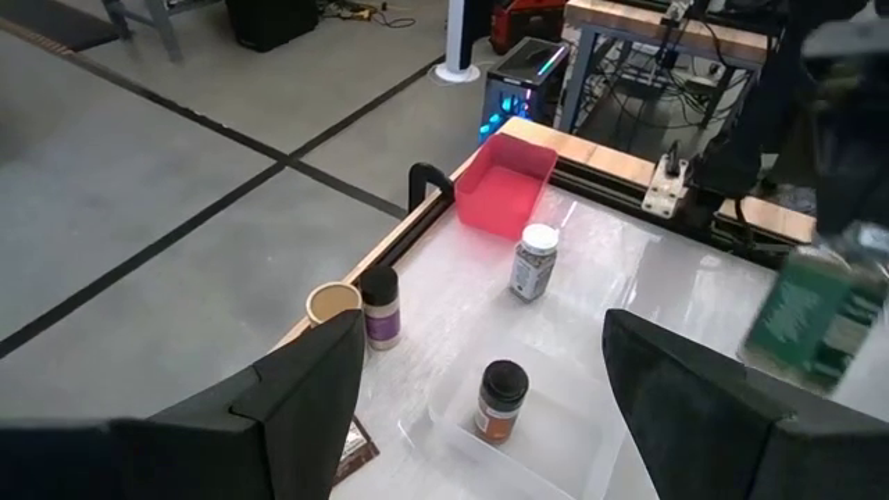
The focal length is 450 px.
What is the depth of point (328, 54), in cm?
314.0
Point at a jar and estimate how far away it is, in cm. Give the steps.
Location: (535, 250)
Endpoints: (515, 256), (552, 268)
Apparent span = √((552 − 515)² + (268 − 256)²) = 39 px
Physical span ≈ 5.2 cm
Distance from the camera = focal length × physical span / apparent span = 450 × 5.2 / 39 = 60.0 cm
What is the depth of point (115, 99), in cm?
260.1
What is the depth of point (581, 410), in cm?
52.8
